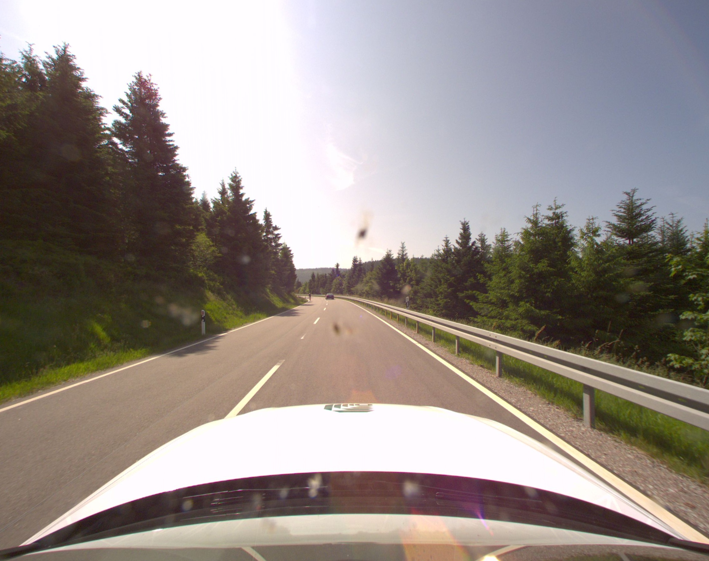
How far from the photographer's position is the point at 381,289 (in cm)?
5129

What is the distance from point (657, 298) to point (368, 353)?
16171mm

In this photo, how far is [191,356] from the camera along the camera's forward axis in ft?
25.4

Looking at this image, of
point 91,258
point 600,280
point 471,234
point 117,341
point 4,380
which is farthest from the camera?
point 471,234

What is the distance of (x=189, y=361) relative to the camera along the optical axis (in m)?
6.88

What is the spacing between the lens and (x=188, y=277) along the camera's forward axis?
19.3 m

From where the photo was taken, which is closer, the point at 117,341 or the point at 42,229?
the point at 117,341

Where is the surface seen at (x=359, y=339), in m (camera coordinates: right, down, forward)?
(0.14, 1.91, 9.68)

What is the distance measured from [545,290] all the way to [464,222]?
1495cm

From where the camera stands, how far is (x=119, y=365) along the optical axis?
7.07m

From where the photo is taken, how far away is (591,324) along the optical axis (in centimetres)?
1338

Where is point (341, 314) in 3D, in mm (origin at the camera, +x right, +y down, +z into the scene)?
(-978, 2396, 20817)

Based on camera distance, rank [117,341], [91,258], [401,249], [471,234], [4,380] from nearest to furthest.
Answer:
[4,380], [117,341], [91,258], [471,234], [401,249]

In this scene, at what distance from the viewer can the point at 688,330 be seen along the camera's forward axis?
7309 millimetres

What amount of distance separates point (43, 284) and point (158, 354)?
5.21m

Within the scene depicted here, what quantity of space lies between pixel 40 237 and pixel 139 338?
7.06 metres

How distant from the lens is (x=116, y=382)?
212 inches

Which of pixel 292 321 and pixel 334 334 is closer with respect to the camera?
pixel 334 334

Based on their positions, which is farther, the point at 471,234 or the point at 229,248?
the point at 229,248

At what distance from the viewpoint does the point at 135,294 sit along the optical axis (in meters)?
12.7

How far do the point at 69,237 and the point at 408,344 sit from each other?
15814 mm

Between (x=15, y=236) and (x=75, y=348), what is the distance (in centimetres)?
795

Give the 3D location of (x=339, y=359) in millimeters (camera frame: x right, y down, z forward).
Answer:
(-361, 1818, 6796)
